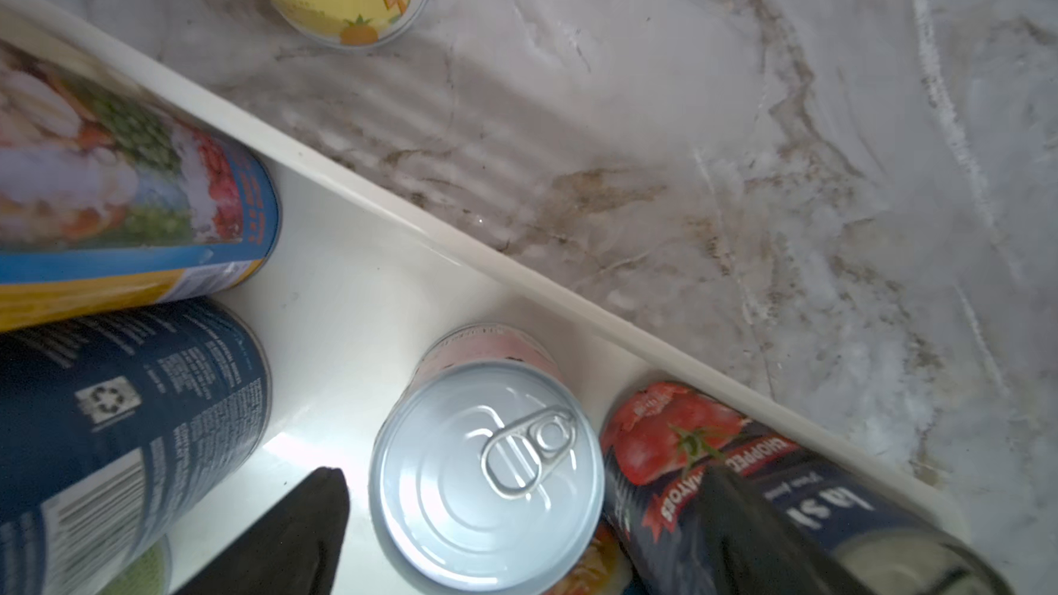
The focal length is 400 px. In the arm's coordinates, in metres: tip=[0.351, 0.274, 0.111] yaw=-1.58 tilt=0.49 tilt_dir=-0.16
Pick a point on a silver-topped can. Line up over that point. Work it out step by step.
Silver-topped can: pixel (488, 482)
Spot straight below the gripper: (519, 429)
Error right in the image ≈ -0.010 m
Error up in the image ≈ -0.015 m
Image right, in the arm's axes = (cos(yaw), sin(yaw)) = (cos(-1.58), sin(-1.58)) = (-0.009, -1.000)
Image up, in the arm's axes = (-sin(yaw), cos(yaw)) = (1.000, -0.009)
Move = error right × image right + error up × image up = -0.010 × (-0.009, -1.000) + (-0.015) × (1.000, -0.009) = (-0.015, 0.010) m
Goal = tip + move = (0.351, 0.274) + (-0.015, 0.010) = (0.336, 0.284) m
Distance to move = √((-0.015)² + 0.010²) = 0.018 m
Lined up already (within 0.02 m)? 0.018 < 0.02, so yes
